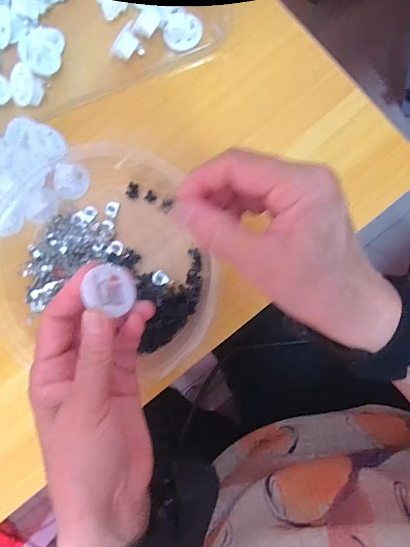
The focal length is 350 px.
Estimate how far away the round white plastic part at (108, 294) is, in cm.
22.1
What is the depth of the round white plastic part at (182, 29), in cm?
30.5
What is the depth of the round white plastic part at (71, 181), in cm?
31.2
